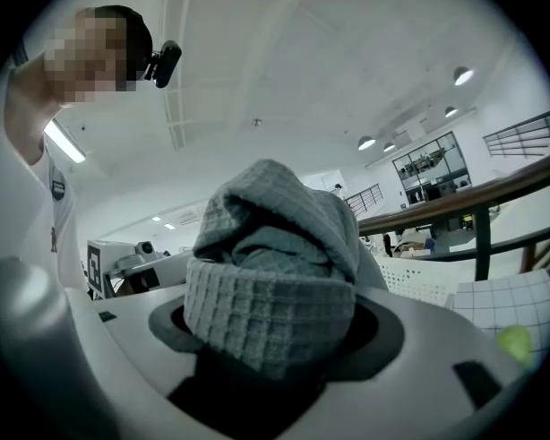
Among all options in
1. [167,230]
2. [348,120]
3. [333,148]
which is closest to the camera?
[348,120]

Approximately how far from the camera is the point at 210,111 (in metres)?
1.908

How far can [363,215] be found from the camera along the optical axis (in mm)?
4940

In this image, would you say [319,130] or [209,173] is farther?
[319,130]

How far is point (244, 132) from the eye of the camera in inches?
111.76

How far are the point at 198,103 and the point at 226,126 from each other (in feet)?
2.746

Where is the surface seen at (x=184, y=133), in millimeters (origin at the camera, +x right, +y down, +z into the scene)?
(-1773, -1694, 2037)

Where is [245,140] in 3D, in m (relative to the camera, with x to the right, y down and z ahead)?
(-0.694, -1.897, 2.852)

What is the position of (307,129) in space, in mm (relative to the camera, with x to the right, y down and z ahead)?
(990, -2710, 3486)

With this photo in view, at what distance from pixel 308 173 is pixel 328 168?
979 millimetres

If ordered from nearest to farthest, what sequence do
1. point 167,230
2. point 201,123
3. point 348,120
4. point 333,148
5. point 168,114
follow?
point 168,114 < point 201,123 < point 348,120 < point 333,148 < point 167,230

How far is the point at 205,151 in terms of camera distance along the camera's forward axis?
245.4 centimetres

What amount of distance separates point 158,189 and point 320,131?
4.647m

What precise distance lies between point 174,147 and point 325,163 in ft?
13.943

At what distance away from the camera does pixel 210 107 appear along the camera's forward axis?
1815 millimetres

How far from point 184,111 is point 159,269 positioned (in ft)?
9.392

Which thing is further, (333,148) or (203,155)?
(333,148)

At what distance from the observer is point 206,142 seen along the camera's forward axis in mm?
2449

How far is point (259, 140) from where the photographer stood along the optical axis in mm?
3005

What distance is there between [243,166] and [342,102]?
10.358 ft

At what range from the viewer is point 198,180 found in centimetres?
241.7

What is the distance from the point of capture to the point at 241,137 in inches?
110.37

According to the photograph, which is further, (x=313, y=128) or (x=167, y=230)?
(x=167, y=230)
